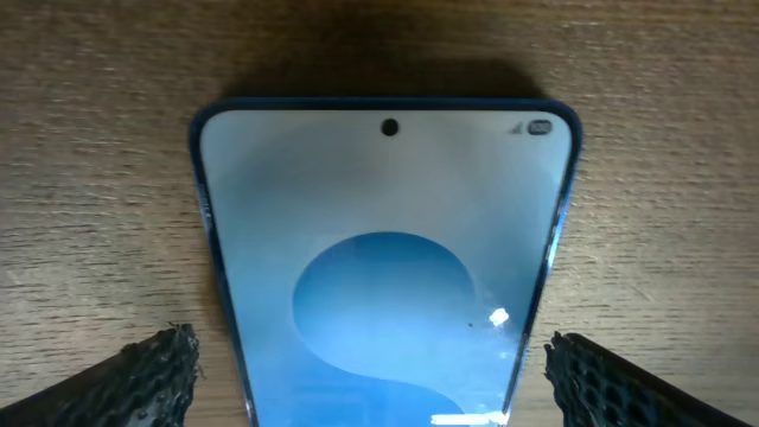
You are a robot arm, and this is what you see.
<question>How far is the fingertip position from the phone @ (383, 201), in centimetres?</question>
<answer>The phone lies roughly 4.0 centimeters from the fingertips.</answer>
